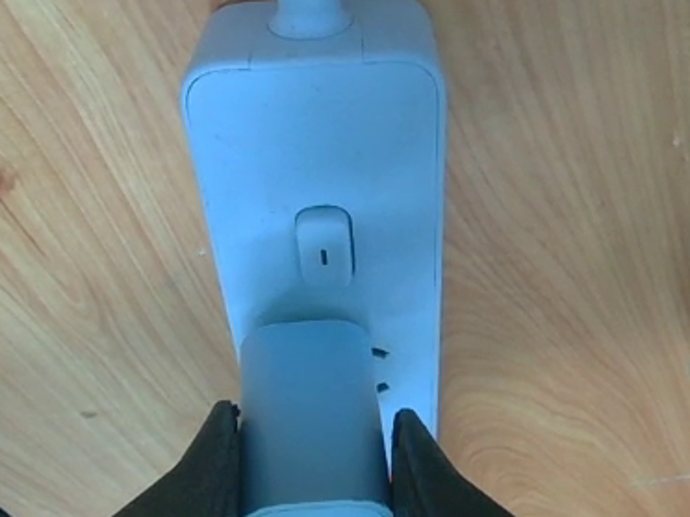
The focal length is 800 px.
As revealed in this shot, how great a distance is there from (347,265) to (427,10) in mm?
49

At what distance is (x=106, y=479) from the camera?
0.251 metres

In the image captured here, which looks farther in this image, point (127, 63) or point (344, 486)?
point (127, 63)

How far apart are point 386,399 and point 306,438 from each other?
4.6cm

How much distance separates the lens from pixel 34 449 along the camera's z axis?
9.50 inches

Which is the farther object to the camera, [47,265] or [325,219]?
[47,265]

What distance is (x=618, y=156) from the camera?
0.561ft

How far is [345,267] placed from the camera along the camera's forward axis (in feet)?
0.503

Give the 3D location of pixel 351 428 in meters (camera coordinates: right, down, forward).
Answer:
(0.001, 0.030, 0.138)

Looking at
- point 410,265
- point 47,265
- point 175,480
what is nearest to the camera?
point 175,480

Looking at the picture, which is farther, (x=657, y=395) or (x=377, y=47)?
(x=657, y=395)

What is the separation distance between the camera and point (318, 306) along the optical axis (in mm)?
161

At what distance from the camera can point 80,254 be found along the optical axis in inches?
7.46

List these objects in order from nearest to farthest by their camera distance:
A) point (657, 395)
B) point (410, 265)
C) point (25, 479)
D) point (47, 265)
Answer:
1. point (410, 265)
2. point (47, 265)
3. point (657, 395)
4. point (25, 479)

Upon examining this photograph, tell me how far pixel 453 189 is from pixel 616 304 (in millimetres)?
56

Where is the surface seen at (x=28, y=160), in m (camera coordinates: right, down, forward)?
(-0.068, -0.021, 0.173)

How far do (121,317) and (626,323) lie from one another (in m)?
0.128

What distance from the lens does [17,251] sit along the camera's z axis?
0.621ft

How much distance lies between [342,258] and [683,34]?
0.076m

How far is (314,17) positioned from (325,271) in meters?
0.047

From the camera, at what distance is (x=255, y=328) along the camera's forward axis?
0.163 meters

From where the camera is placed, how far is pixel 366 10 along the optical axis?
140 mm

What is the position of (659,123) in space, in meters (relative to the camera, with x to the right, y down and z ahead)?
(0.064, -0.027, 0.166)
